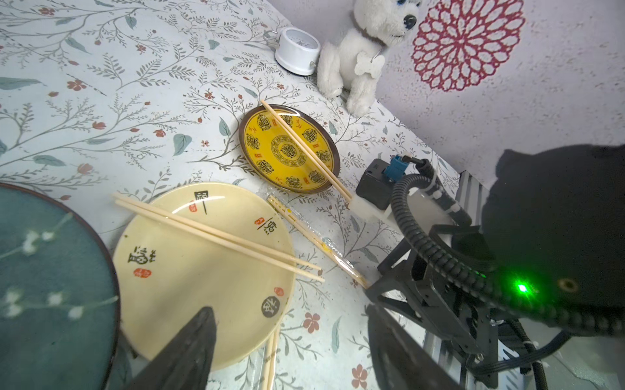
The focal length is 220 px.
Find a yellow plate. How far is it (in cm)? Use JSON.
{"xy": [333, 159], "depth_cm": 33.1}
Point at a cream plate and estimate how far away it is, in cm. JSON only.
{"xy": [203, 287], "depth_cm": 18.8}
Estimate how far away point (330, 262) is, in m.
0.253
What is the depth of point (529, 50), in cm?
38.1
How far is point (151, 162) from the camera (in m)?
0.232
